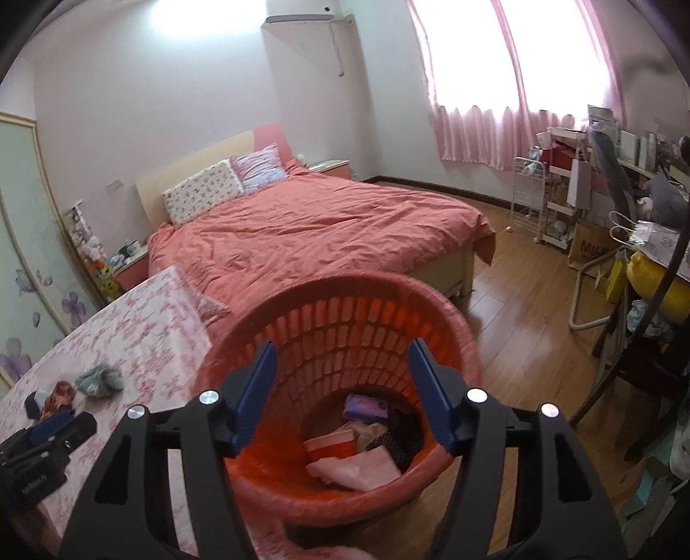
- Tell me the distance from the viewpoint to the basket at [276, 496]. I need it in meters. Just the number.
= 0.14
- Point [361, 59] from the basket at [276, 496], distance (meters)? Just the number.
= 3.51
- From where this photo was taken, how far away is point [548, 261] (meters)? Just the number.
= 1.32
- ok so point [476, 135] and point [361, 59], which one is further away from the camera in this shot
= point [361, 59]
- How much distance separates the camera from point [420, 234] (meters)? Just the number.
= 0.90
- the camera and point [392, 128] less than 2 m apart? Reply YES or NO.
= NO.
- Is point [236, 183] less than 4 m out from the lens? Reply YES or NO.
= YES.
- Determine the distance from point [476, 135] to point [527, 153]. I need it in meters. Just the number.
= 0.53
